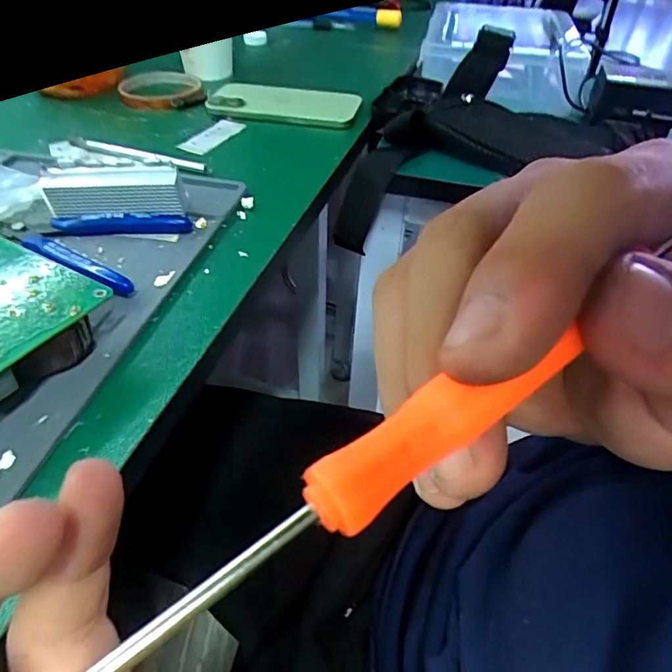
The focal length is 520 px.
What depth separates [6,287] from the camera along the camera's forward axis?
254 mm

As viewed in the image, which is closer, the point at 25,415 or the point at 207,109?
the point at 25,415

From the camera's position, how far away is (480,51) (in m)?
0.549

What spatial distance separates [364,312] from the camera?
0.601 meters

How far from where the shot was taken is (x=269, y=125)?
0.497 meters

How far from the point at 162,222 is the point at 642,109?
0.464 meters

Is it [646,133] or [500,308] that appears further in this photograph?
[646,133]

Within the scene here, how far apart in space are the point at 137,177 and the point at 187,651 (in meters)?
0.839

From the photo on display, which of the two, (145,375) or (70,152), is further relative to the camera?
(70,152)

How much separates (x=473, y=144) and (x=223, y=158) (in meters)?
0.225

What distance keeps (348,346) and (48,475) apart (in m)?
0.991

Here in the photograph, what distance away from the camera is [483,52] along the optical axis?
0.550m

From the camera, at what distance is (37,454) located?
223 millimetres

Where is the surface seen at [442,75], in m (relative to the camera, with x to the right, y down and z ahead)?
(0.110, -0.268, 0.537)

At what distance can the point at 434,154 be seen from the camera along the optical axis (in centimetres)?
46.9

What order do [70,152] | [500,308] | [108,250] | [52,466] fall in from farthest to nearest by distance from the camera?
[70,152]
[108,250]
[52,466]
[500,308]

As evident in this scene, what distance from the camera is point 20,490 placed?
210mm

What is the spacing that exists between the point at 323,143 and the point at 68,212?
25.8 centimetres

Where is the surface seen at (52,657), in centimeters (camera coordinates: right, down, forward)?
(-5.0, 5.7, 9.3)

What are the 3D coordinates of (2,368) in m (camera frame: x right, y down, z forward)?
(-0.139, 0.014, 0.217)

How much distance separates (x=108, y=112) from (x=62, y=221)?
22.0 cm

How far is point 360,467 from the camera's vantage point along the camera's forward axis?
2.89 inches

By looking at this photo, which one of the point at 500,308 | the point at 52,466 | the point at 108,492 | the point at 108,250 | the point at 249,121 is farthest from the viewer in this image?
the point at 249,121
